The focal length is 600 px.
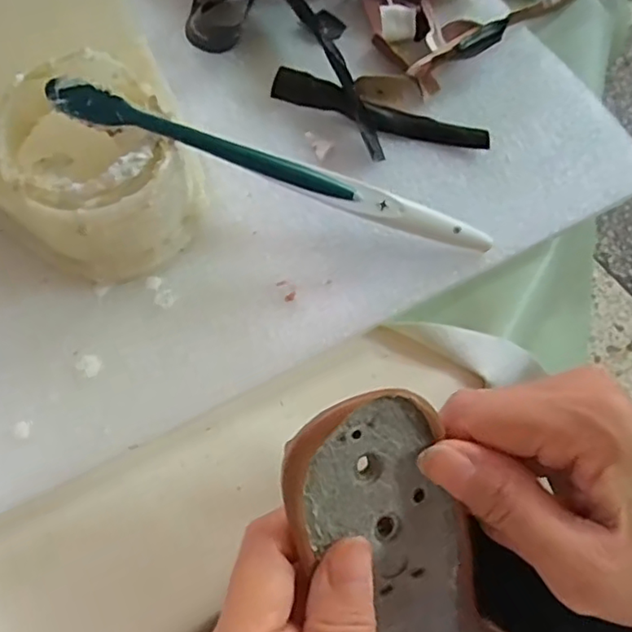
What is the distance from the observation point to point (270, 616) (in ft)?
0.548

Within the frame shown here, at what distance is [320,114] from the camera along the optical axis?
294 millimetres

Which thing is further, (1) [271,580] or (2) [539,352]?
(2) [539,352]

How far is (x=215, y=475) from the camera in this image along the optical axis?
234 mm

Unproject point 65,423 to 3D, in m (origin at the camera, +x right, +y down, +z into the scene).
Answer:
(-0.097, 0.042, 0.232)

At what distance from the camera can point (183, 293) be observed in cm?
25.5

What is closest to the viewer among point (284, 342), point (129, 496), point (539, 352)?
point (129, 496)

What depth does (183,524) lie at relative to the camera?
0.227 metres

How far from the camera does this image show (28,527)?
0.219m

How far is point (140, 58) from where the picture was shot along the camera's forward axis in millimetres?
263

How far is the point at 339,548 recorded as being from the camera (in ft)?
0.577

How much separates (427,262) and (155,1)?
0.702 ft

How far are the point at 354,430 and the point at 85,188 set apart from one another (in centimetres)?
13.8

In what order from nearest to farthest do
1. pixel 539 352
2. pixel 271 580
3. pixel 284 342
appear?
pixel 271 580 → pixel 284 342 → pixel 539 352

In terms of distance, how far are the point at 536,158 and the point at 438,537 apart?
0.622 ft

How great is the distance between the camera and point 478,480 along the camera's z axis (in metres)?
0.179

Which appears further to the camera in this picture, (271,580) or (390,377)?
(390,377)

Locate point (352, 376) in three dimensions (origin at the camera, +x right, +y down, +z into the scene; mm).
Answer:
(15, 26, 253)

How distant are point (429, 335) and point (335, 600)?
0.388 feet

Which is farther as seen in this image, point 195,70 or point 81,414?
point 195,70

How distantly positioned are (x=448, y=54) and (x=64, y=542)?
273 mm

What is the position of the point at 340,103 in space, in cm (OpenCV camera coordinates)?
(1.2, -10.4, 29.0)

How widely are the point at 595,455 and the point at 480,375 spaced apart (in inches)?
3.17
